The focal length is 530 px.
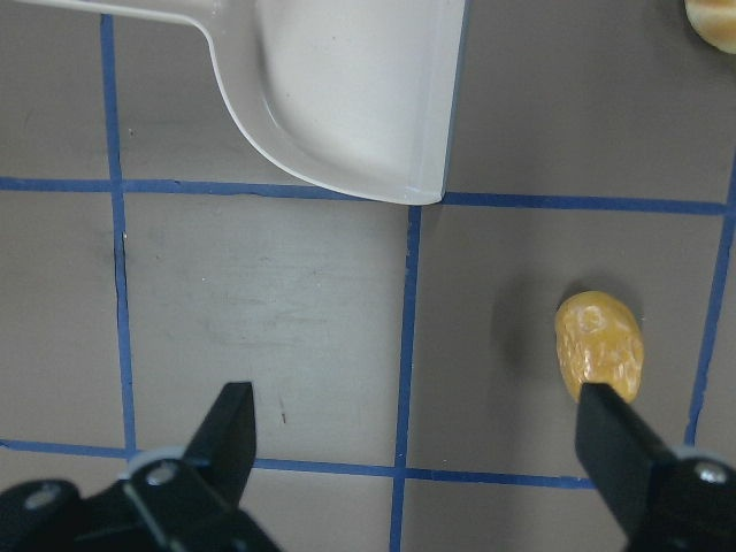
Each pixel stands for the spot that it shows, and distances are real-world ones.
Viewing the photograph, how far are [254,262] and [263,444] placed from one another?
0.519 ft

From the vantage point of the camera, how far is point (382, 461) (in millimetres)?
460

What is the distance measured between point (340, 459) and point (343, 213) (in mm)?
212

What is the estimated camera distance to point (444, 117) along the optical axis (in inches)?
16.41

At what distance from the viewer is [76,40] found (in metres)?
0.415

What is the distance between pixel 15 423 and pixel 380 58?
0.443 metres

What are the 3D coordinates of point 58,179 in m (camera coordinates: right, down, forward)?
(-0.256, -0.077, 0.431)

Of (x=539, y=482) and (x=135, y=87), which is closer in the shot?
(x=135, y=87)

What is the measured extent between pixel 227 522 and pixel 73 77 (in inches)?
17.30

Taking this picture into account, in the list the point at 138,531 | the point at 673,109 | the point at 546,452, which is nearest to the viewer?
the point at 138,531

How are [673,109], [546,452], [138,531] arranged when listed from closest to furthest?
[138,531] → [673,109] → [546,452]

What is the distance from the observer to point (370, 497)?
463 millimetres

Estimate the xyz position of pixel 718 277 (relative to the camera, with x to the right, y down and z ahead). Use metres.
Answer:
(0.272, 0.002, 0.417)

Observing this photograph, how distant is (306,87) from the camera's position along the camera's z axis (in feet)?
1.367

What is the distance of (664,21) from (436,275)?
0.257 m

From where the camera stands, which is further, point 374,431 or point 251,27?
point 374,431

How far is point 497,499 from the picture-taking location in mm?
453

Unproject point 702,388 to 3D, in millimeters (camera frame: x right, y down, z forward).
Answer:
(267, 92, 431)

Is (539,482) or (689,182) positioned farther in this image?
(539,482)

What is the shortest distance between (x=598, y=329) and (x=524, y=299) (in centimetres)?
5.9

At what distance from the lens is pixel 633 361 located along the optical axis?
405mm

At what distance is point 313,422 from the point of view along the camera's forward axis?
0.453 metres

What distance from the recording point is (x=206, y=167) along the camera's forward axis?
0.424 metres
